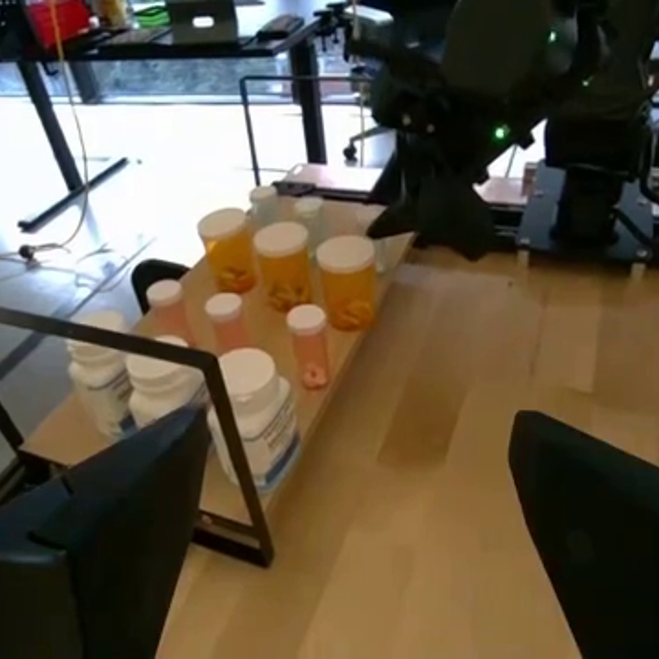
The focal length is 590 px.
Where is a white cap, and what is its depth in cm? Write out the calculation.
Position in the image: (279, 238)
Endpoints: (255, 239), (306, 239)
Span in the image = 306 - 255 = 51 px
True span ≈ 4.2 cm
Distance = focal length · true span / span in the image = 590 · 4.2 / 51 = 48.6 cm
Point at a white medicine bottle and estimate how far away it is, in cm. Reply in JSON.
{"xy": [96, 363], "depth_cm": 38.2}
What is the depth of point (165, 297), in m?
0.45
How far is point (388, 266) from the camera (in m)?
0.56
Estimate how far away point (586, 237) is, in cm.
58.5
